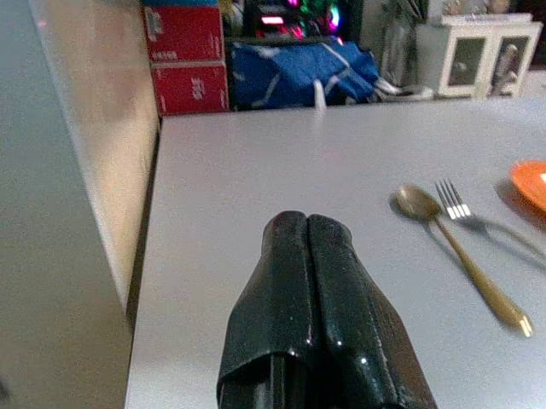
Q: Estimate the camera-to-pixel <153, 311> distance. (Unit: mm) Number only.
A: 236
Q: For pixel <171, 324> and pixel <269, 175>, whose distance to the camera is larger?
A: pixel <269, 175>
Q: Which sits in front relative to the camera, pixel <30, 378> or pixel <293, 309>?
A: pixel <293, 309>
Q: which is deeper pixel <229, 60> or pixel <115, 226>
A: pixel <229, 60>
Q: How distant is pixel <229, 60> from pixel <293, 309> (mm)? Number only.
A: 819
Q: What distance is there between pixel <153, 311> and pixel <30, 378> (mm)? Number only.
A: 91
